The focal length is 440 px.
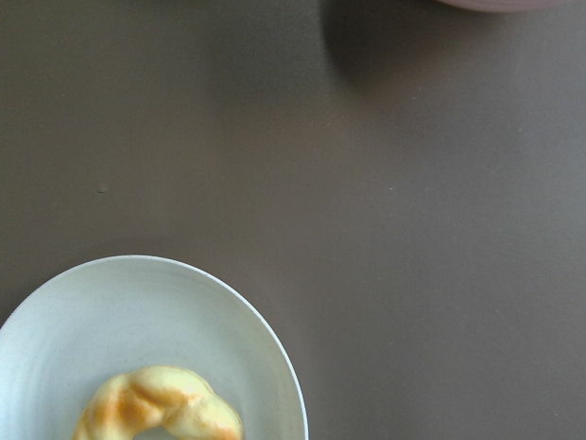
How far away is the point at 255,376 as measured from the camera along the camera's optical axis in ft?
0.909

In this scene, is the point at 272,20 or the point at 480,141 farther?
the point at 272,20

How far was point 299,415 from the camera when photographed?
0.268 m

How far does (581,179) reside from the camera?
0.879 ft

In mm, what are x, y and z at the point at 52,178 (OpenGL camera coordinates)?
(-170, 29, -309)

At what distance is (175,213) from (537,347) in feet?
0.804

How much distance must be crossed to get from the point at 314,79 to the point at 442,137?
92 millimetres

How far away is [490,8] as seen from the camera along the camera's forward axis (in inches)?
9.50

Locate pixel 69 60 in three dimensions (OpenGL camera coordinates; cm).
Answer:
(-16.0, 11.4, -31.2)

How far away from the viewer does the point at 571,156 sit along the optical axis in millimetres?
269

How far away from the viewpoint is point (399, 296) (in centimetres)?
27.7

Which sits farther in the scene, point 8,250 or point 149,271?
point 8,250

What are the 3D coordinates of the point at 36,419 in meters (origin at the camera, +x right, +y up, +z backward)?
(-0.165, -0.128, -0.281)

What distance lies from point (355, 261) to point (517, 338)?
108 mm

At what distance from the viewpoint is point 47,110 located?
0.312 m

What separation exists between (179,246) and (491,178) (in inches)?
8.16

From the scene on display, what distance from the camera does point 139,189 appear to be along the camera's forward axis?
301 mm

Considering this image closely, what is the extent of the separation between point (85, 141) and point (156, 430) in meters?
0.198

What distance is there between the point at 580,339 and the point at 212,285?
22.8 cm

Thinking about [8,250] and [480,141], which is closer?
[480,141]

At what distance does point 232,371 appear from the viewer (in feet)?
0.921
